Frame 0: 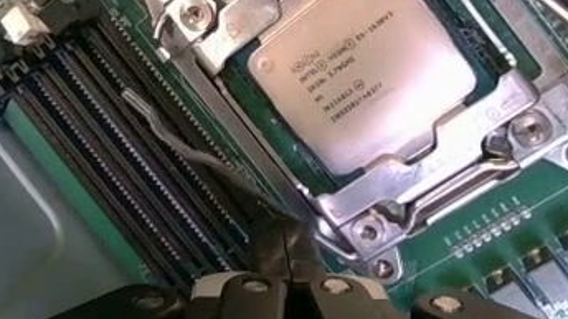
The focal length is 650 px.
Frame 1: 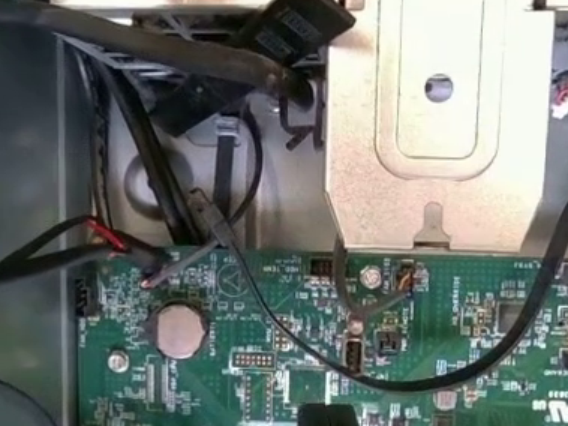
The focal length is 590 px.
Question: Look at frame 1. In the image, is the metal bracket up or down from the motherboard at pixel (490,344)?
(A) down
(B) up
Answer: (B)

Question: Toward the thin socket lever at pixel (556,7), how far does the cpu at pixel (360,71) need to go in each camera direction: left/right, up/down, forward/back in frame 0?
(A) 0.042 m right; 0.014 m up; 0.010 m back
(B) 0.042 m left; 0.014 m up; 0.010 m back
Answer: (A)

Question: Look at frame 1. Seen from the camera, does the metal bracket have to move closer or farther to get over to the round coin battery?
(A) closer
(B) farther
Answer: (B)

